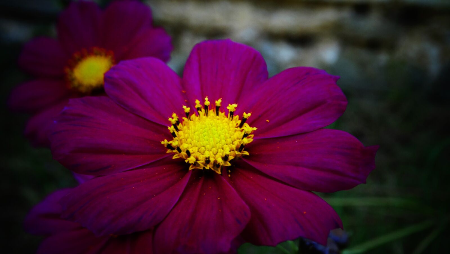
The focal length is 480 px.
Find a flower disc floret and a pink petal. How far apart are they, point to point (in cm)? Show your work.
Flower disc floret: pixel (209, 136), depth ≈ 9.5 cm
Pink petal: pixel (315, 159), depth ≈ 8.5 cm
Offset across the image ≈ 2.0 cm
Depth offset = 9.5 − 8.5 = 1.0 cm
Total distance = √(offset across the image² + depth offset²) = √(2.0² + 1.0²) = 2.2 cm
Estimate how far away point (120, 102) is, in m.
0.096
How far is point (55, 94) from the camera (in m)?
0.130
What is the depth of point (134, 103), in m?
0.097
